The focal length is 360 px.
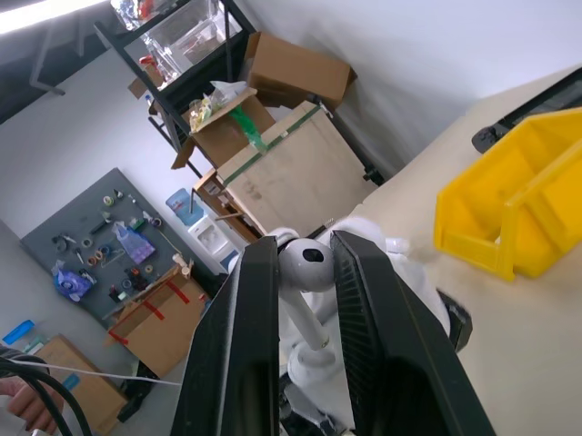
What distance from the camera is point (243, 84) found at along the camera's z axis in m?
1.148

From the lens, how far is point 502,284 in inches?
13.47

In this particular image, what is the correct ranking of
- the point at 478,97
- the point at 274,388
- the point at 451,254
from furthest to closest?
the point at 478,97
the point at 451,254
the point at 274,388

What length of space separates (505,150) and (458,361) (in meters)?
0.439

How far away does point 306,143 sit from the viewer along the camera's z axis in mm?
1188

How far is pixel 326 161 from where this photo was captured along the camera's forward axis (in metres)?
1.208

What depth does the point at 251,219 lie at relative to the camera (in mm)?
1196

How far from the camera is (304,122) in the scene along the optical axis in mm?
1184

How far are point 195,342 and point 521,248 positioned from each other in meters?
0.336

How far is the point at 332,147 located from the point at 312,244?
1.144 meters

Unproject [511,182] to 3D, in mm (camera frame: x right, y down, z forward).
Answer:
(269, -43, 420)

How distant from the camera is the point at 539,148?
41.9 centimetres

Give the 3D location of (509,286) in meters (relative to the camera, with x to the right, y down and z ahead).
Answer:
(0.212, 0.065, 0.334)

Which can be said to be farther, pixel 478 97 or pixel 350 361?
pixel 478 97

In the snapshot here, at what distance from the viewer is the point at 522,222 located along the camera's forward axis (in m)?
0.310

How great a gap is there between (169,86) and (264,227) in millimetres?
676

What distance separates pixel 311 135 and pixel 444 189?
81.4 cm

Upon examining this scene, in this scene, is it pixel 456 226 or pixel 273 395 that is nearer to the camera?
pixel 273 395

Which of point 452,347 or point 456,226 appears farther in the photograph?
point 456,226

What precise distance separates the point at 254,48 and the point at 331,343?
1.290 meters

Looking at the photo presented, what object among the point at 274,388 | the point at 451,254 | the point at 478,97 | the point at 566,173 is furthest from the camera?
the point at 478,97

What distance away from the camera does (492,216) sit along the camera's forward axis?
41.8 centimetres

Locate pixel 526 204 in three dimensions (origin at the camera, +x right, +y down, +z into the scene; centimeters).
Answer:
(20.9, -1.1, 30.7)
